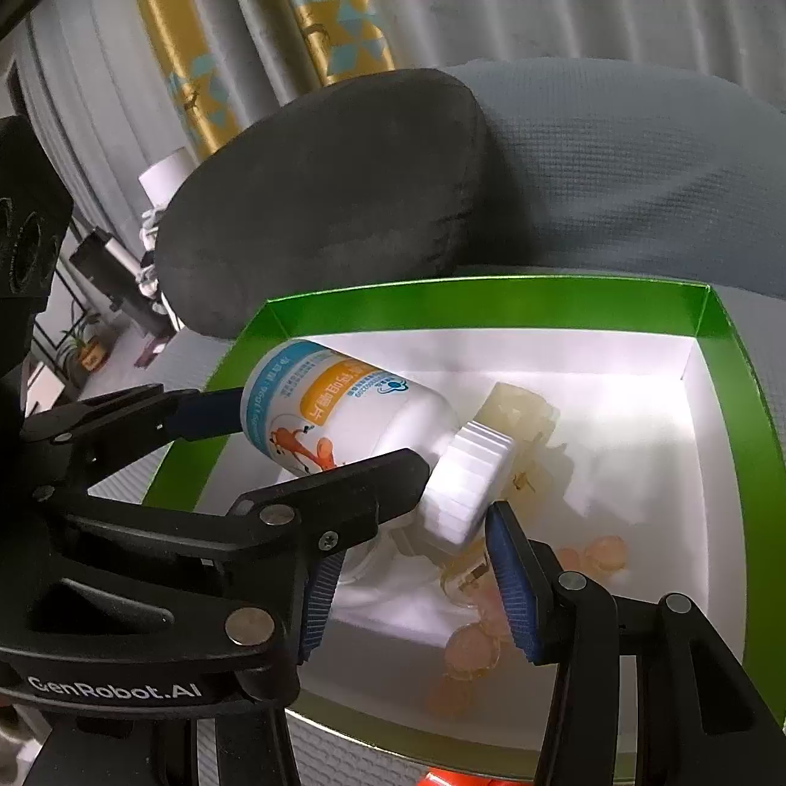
I'm curious how wide the ribbed white cap at (465, 481) is. [meters]
Answer:
0.020 metres
Report the longest visible dimension of the ribbed white cap at (465, 481). [meters]
Answer:
0.039 metres
